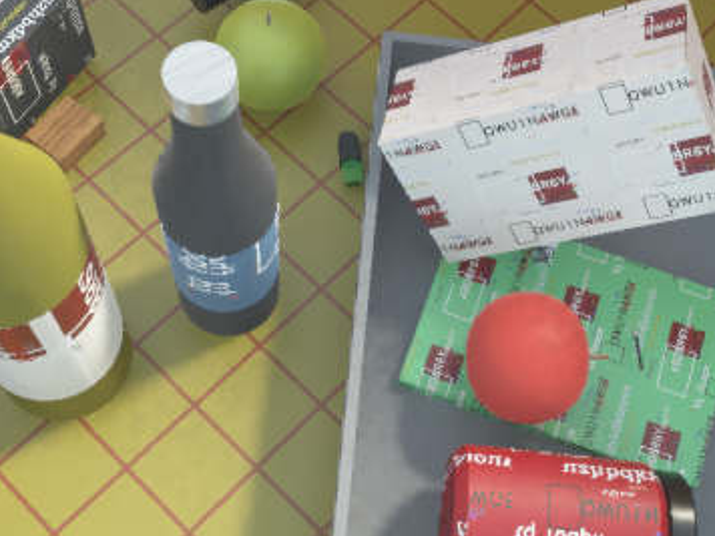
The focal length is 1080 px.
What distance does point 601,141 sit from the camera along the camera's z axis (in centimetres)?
54.3

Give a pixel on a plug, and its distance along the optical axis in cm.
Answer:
[350, 159], 67.2 cm

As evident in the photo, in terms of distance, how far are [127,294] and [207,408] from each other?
0.283 feet

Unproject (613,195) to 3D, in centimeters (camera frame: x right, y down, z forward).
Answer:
(13.5, -3.8, 56.9)

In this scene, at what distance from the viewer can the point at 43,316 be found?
0.476m

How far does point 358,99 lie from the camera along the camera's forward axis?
705 millimetres

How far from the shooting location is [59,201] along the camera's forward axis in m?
0.448

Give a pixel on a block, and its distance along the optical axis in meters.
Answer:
[67,133], 0.665 meters

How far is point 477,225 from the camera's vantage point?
1.983 feet

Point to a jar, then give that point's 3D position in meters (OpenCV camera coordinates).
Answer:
[565,528], at (0.101, 0.127, 0.523)

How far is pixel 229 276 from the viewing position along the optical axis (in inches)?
21.77

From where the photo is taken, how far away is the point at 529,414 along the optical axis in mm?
565

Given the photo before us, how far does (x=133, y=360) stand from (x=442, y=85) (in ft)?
0.776

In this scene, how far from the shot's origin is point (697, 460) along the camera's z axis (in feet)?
1.992

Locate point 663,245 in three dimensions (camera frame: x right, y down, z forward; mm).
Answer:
(191, -14, 671)
